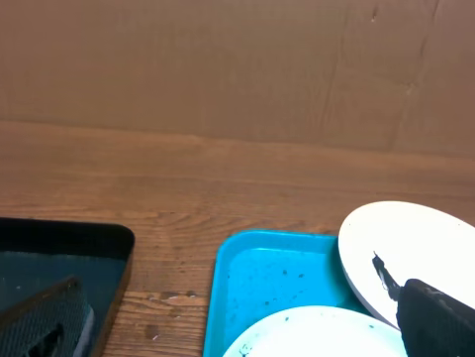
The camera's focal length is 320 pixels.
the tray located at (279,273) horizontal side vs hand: right
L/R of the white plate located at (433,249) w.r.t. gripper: right
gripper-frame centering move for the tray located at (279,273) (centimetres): 3.7 right; 15.5 down
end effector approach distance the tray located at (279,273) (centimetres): 17.9
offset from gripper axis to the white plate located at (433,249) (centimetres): 21.3 right; 15.4 down
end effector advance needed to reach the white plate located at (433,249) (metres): 0.215
